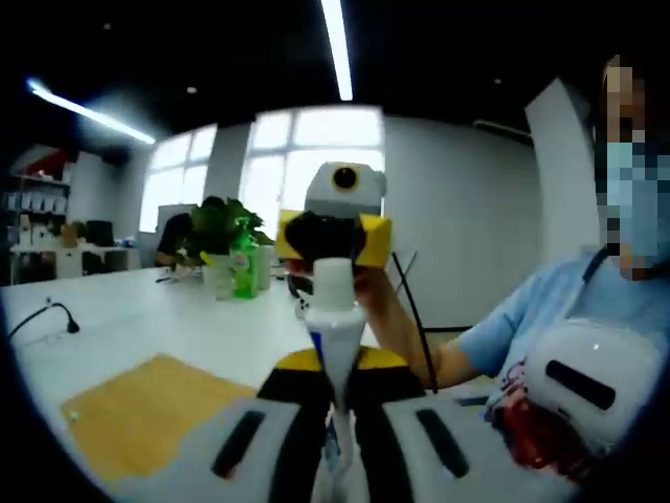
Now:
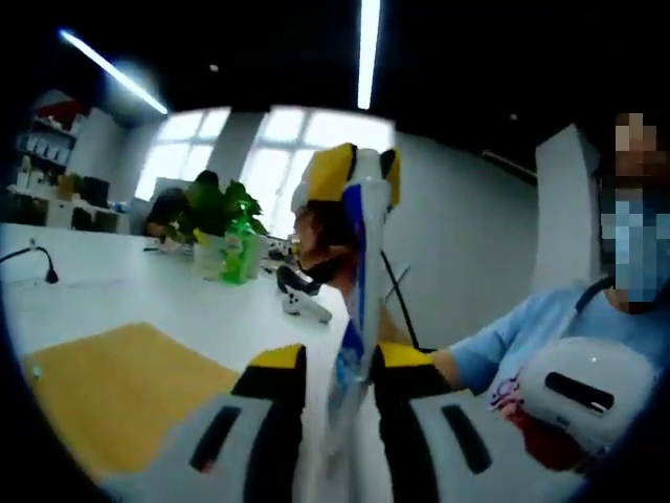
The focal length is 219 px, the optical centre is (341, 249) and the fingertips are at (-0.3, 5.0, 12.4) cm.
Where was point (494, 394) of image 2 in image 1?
[504, 379]
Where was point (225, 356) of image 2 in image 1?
[243, 373]
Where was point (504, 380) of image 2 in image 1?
[513, 364]
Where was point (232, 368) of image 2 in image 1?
[250, 384]
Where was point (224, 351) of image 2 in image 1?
[243, 367]
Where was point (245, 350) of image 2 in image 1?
[262, 363]
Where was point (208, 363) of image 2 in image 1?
[227, 383]
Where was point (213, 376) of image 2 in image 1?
[230, 393]
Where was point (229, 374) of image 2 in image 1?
[248, 390]
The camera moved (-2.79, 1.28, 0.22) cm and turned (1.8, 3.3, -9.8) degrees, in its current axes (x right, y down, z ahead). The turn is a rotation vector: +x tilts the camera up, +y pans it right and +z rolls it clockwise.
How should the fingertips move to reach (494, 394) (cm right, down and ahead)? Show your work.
Match in image 1: (504, 379)
Lens distortion: too large to triangulate
Estimated depth ≈ 16.3 cm
Right of the camera ≈ 17.8 cm
Down from the camera ≈ 16.8 cm
From the fingertips = (right, down, depth) − fingertips = (17.8, 16.8, 16.3) − (-0.3, 5.0, 12.4) = (18.1, 11.8, 3.9) cm
Between the fingers? no
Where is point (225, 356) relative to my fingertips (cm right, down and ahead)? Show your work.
Match in image 1: (243, 373)
Lens distortion: too large to triangulate
Estimated depth ≈ 24.5 cm
Right of the camera ≈ -15.9 cm
Down from the camera ≈ 14.8 cm
From the fingertips = (right, down, depth) − fingertips = (-15.9, 14.8, 24.5) − (-0.3, 5.0, 12.4) = (-15.6, 9.8, 12.1) cm
Between the fingers? no
